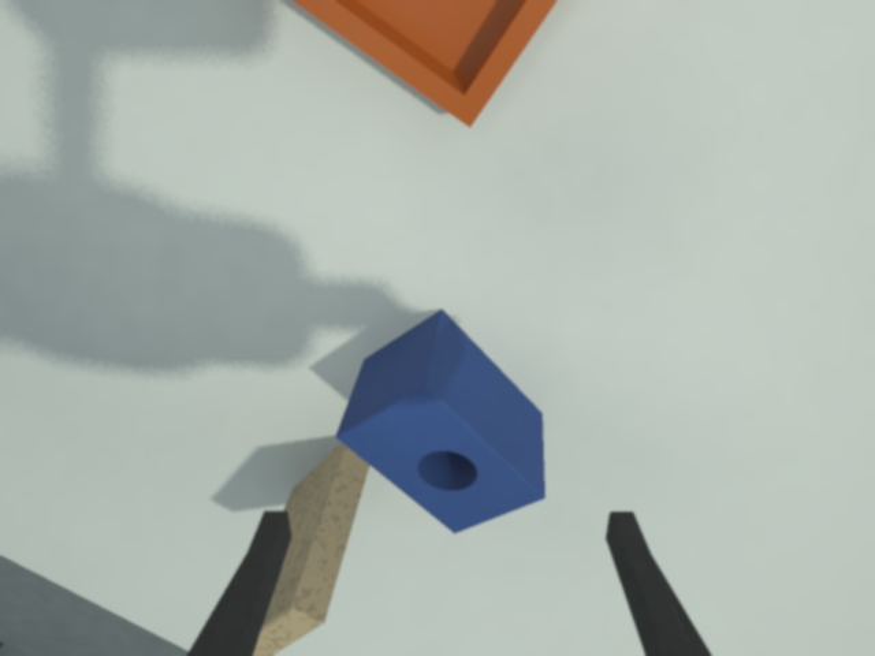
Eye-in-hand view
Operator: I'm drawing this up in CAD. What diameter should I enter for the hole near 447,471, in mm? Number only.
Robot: 20
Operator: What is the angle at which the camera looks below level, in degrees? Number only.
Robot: 53
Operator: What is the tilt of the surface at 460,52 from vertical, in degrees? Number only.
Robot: 90
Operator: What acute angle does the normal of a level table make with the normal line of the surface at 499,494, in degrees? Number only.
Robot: 0
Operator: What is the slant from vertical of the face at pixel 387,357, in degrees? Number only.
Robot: 0
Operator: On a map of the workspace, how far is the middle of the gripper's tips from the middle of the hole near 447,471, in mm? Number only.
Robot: 43
